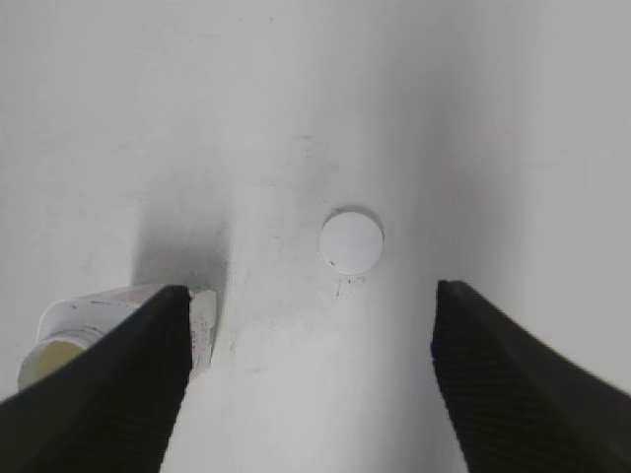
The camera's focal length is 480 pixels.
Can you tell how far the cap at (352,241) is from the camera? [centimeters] Roughly 29.7 centimeters.
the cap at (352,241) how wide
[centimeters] Roughly 3.9 centimeters.
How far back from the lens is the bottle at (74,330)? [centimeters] I'd say 20.3 centimeters.
